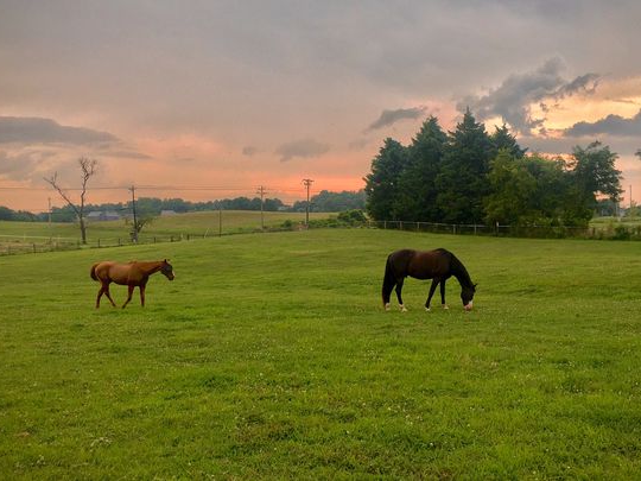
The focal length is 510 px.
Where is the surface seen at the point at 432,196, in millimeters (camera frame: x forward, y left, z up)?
(78654, -17423, 6802)

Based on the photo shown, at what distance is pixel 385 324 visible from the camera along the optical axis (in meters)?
16.4

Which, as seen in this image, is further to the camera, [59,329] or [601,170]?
[601,170]

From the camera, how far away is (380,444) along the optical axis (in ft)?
24.5

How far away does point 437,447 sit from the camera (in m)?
7.40

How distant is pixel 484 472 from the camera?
6.65m

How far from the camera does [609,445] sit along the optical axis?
7210mm

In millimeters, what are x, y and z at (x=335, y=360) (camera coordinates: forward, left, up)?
(11760, -348, -2762)

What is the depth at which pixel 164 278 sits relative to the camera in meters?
37.9

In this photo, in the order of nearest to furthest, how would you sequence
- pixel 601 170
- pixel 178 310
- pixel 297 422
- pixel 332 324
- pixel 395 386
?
pixel 297 422
pixel 395 386
pixel 332 324
pixel 178 310
pixel 601 170

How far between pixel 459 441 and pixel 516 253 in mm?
41675

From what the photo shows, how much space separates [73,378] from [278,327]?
256 inches

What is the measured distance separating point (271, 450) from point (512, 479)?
3.34 metres

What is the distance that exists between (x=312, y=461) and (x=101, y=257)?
52.8 meters

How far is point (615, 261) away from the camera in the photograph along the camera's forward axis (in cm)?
3389

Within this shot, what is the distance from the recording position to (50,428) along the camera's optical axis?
28.3 ft

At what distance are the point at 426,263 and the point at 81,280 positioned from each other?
28.4 meters

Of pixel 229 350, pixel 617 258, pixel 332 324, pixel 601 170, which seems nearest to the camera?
pixel 229 350

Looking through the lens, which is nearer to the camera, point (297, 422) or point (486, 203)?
point (297, 422)

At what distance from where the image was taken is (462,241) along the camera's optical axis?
196 feet

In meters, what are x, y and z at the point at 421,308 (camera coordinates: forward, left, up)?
(20.38, -4.08, -2.72)

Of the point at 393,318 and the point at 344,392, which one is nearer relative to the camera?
the point at 344,392

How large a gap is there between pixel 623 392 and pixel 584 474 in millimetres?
3347
